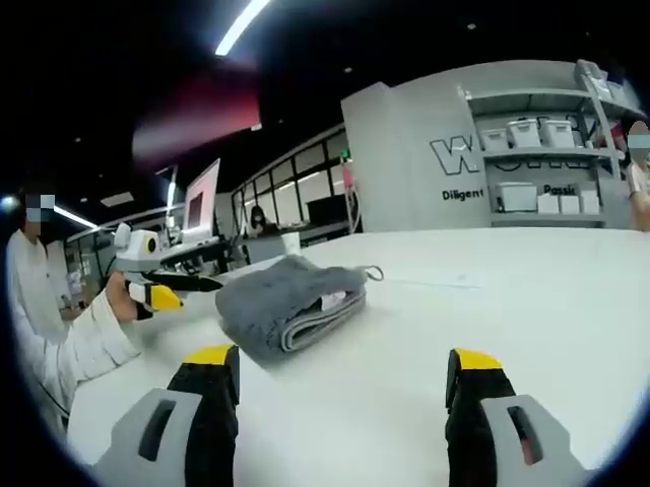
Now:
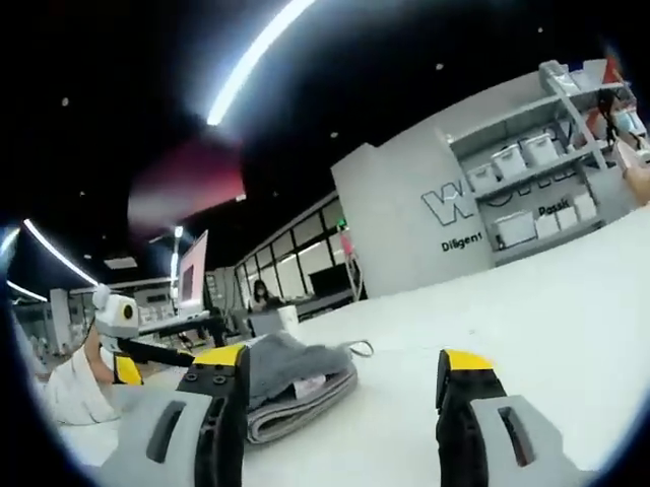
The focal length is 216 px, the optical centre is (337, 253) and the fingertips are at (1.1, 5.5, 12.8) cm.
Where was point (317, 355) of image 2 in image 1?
[338, 274]
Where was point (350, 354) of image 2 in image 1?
[365, 276]
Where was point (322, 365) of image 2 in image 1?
[343, 283]
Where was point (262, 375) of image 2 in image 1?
[294, 290]
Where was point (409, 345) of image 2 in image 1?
[411, 278]
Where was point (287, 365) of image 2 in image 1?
[313, 282]
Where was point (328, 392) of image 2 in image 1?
[346, 307]
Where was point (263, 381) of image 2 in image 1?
[296, 294]
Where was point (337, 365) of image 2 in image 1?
[355, 285]
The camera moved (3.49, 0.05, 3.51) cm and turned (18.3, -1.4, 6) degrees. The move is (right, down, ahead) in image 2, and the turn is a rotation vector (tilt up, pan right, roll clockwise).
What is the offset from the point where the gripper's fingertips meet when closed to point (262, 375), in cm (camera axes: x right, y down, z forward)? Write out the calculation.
Match in image 1: (294, 290)
Lens distortion: too large to triangulate
Depth ≈ 16.2 cm
Right of the camera ≈ -6.7 cm
Down from the camera ≈ 11.0 cm
From the fingertips = (right, down, depth) − fingertips = (-6.7, 11.0, 16.2) − (1.1, 5.5, 12.8) = (-7.8, 5.5, 3.4) cm
If I closed now, would that point be between the fingertips? no
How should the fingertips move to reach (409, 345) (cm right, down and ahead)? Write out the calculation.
Match in image 1: (411, 278)
Lens distortion: too large to triangulate
Depth ≈ 30.2 cm
Right of the camera ≈ 11.3 cm
Down from the camera ≈ 14.4 cm
From the fingertips = (right, down, depth) − fingertips = (11.3, 14.4, 30.2) − (1.1, 5.5, 12.8) = (10.2, 8.9, 17.4) cm
If I closed now, would that point be between the fingertips? no
